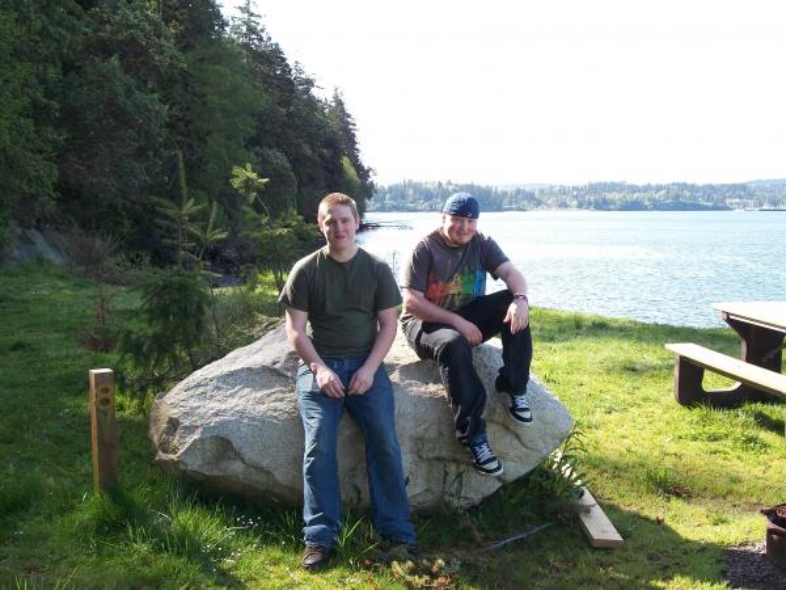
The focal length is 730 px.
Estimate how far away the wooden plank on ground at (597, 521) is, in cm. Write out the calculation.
Opposite edges: (582, 488), (621, 545)
Actual size: about 45.5 cm
Apparent size = sqrt((621 - 582)^2 + (545 - 488)^2) = 69 px
Distance from the camera = focal length * actual size / apparent size = 730 * 45.5 / 69 = 481.4 cm
